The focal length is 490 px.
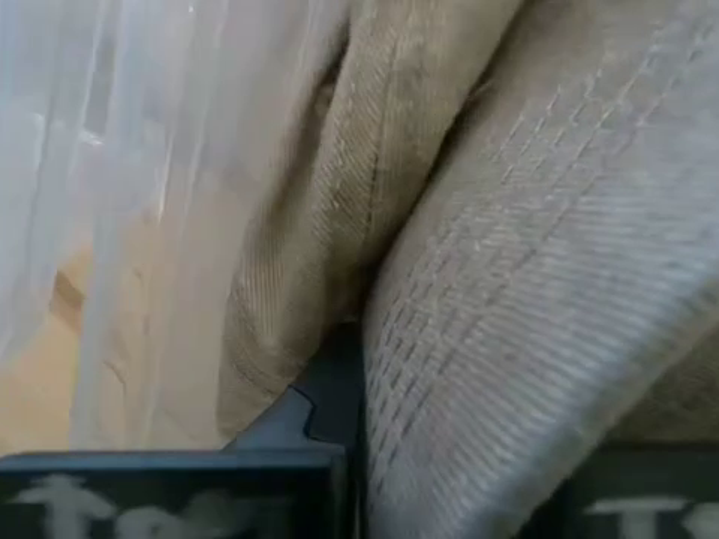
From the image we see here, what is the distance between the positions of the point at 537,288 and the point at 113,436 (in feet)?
0.879

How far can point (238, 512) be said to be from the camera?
0.113ft

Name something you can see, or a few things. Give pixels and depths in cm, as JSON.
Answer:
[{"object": "tan hat", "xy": [559, 255], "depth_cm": 6.4}]

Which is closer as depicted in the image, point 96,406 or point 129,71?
point 129,71

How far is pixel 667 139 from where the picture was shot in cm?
6.2

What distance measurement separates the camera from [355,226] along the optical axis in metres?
0.099

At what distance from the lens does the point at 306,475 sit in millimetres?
35

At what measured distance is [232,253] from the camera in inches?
8.80

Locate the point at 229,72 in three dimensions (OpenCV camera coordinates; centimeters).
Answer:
(-5.4, -8.2, 20.1)

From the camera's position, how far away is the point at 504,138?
84 millimetres

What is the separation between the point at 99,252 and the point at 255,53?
4.75 inches

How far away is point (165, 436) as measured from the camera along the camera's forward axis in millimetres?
256

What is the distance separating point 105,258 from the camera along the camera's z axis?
0.230m

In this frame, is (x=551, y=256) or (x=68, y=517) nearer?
(x=68, y=517)

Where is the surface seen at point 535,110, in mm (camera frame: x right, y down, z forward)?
(29, -26, 81)

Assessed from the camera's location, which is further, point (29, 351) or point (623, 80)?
point (29, 351)

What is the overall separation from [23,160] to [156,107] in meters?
0.074

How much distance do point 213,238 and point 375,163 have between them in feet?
0.478
